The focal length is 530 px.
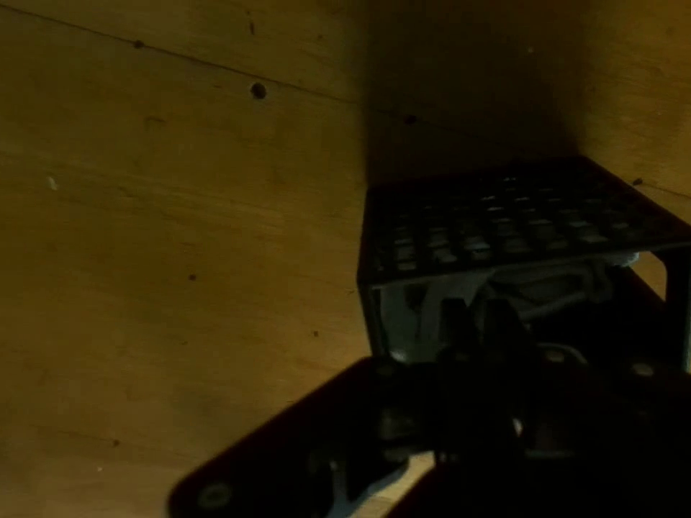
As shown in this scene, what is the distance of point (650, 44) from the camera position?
11.19 inches

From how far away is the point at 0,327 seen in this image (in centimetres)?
39.8

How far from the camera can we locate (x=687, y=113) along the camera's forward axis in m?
0.298

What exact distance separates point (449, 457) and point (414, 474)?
0.371m

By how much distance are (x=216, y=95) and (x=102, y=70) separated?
0.215 feet

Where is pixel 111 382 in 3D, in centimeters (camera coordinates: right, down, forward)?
(-17.6, 9.4, 41.4)

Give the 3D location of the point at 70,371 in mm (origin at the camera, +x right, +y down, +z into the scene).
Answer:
(-206, 85, 412)

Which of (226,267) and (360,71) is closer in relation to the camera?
(360,71)

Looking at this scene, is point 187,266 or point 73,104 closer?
point 73,104

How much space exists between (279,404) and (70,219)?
19.6cm

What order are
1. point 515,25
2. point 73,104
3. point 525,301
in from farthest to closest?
point 73,104, point 515,25, point 525,301

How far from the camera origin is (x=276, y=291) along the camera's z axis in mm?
370

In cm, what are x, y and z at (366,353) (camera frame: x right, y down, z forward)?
(1.5, 6.9, 38.6)

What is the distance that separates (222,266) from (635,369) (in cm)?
29.1

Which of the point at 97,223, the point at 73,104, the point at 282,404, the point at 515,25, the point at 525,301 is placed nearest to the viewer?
the point at 525,301

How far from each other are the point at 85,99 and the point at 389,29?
0.183m

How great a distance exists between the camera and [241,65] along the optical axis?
1.015ft

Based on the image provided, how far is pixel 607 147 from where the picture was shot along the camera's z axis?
31.0cm

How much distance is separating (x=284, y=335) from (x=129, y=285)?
4.41 inches

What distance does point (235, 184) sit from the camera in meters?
0.340

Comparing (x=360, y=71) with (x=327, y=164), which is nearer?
(x=360, y=71)

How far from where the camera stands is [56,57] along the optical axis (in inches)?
12.43

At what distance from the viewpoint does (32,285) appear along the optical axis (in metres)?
0.382
